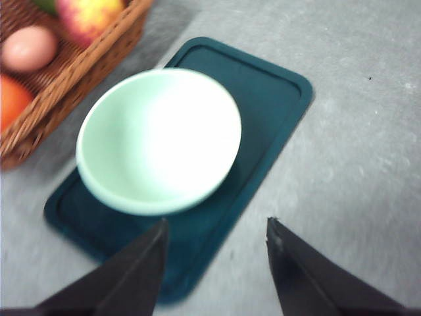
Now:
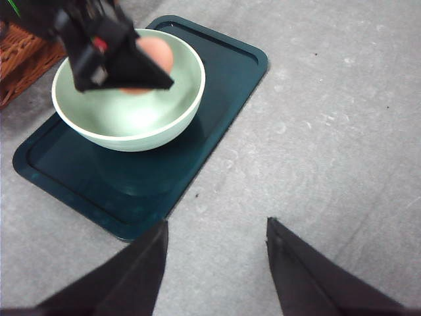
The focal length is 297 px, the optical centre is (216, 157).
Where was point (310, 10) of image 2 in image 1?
[363, 21]
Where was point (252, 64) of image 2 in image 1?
[294, 95]
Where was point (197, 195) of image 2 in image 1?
[231, 257]
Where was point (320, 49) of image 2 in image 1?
[375, 71]
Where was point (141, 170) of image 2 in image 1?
[172, 226]
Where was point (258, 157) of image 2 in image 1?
[301, 210]
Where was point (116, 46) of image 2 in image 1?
moved
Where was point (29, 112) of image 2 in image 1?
[59, 156]
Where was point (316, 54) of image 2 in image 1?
[370, 78]
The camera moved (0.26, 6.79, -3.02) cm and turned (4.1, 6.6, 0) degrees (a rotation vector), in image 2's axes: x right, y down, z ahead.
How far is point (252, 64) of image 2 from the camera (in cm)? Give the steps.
In image 1: (294, 95)
Lens distortion: small
Corrected for the turn = (294, 95) rotated by (-4.1, -6.6, 0) degrees = (258, 118)
Disparity in y = 118 − 64 = 54 px
Pixels from centre = 118 − 157 = -39 px
Depth = (focal length × move down − pixels from centre × move ahead) / disparity = (297 × 6.79 − (-39) × (-3.02)) / 54 = (2016.63 − 117.78) / 54 = 1898.85 / 54 = 35.2 cm
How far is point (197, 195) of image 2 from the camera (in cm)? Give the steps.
In image 1: (231, 257)
Lens distortion: small
Corrected for the turn = (231, 257) rotated by (-4.1, -6.6, 0) degrees = (197, 281)
Disparity in y = 281 − 195 = 86 px
Pixels from centre = 281 − 157 = 124 px
Depth = (focal length × move down − pixels from centre × move ahead) / disparity = (297 × 6.79 − 124 × (-3.02)) / 86 = (2016.63 − (-374.48)) / 86 = 2391.11 / 86 = 27.8 cm
